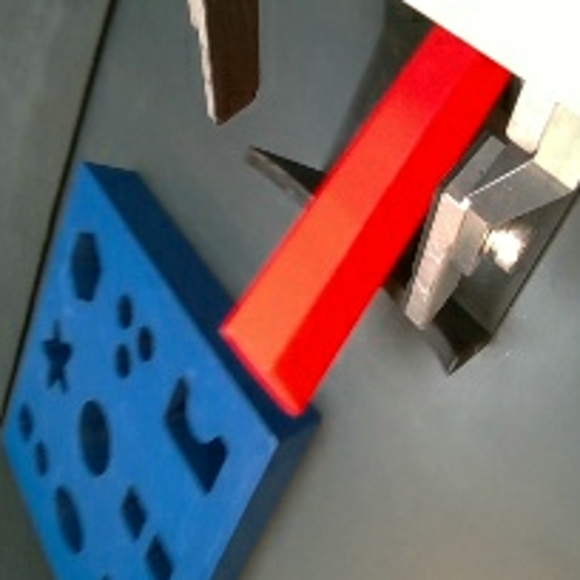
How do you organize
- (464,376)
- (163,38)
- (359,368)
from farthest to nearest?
1. (163,38)
2. (359,368)
3. (464,376)

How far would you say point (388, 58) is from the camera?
246mm

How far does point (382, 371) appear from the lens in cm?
25.9

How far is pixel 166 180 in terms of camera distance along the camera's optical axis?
35.8 cm

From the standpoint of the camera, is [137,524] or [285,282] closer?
[285,282]

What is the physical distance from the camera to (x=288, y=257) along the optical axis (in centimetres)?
16.6

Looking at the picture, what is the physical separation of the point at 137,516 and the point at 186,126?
0.726 feet

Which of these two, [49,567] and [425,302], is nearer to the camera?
[425,302]

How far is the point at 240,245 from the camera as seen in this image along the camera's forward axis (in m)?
0.317

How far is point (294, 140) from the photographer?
28.9 centimetres

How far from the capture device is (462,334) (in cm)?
19.0

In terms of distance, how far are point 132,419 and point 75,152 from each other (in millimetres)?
229

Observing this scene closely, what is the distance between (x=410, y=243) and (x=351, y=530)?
13.8 cm

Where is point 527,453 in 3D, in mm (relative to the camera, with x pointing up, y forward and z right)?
(-60, 218, 116)

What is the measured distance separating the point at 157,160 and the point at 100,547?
0.749 feet

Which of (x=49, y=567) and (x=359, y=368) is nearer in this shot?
(x=359, y=368)

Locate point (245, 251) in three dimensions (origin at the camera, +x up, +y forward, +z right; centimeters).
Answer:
(2.0, 31.3, -3.1)

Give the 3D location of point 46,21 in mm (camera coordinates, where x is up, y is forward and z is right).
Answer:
(176, 380, -212)

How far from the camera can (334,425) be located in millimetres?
278

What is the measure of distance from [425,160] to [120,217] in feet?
0.723

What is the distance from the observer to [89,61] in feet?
1.303

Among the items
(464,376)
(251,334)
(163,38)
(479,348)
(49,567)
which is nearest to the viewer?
(251,334)

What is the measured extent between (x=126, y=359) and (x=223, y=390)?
103mm
